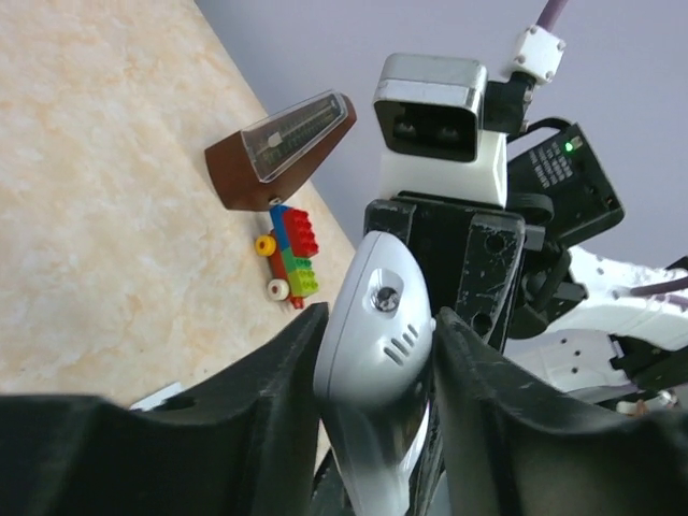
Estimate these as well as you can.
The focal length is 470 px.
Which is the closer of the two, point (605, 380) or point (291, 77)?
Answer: Point (605, 380)
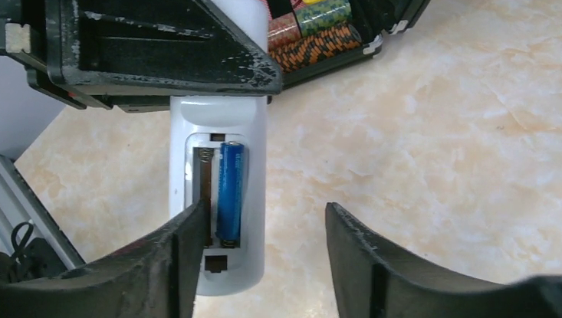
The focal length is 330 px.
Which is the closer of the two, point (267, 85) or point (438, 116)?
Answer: Point (267, 85)
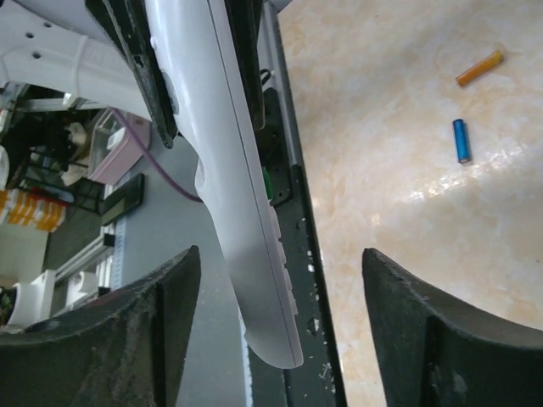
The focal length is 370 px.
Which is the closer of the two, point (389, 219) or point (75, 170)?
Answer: Point (389, 219)
